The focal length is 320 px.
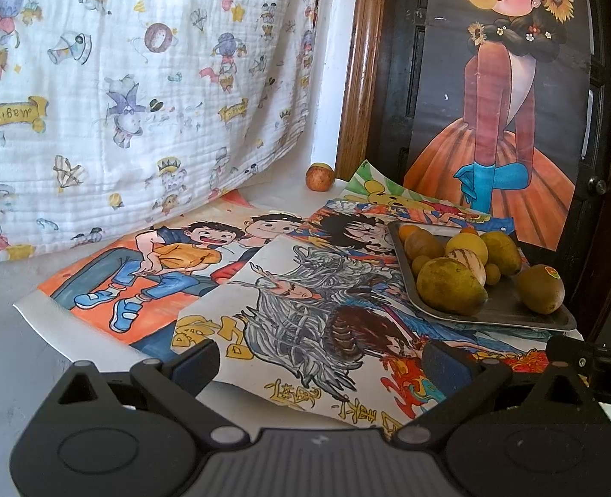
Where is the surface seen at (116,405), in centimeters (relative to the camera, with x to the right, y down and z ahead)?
(-4.6, 3.7, 5.9)

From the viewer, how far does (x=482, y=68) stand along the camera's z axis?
0.763 m

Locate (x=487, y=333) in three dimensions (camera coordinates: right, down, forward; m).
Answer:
(0.168, 0.077, 0.251)

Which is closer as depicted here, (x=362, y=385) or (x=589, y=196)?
(x=362, y=385)

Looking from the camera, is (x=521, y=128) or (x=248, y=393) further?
(x=521, y=128)

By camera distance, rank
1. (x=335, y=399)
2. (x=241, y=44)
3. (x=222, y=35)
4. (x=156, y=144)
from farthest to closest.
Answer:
(x=241, y=44) > (x=222, y=35) > (x=156, y=144) > (x=335, y=399)

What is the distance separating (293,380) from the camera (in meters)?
0.169

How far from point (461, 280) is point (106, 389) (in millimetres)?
266

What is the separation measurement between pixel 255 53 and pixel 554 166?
3.112 feet

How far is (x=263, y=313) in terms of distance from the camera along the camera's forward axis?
0.790 feet

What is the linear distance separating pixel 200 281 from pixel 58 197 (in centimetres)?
15.9

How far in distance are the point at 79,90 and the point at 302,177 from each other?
24.01 inches

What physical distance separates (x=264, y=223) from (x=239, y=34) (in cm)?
28.7

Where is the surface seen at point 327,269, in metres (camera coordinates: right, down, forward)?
(0.023, 0.022, 0.337)

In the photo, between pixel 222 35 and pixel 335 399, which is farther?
pixel 222 35

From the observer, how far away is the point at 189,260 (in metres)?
0.323

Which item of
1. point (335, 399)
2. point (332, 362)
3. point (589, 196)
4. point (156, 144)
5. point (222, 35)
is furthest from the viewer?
point (589, 196)

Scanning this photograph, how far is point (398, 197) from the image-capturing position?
749 millimetres

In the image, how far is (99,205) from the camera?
258 mm

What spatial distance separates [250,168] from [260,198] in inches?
3.91

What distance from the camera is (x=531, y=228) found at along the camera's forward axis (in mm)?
865

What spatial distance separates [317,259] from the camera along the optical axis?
353 mm

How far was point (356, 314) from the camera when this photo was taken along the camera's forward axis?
0.823ft
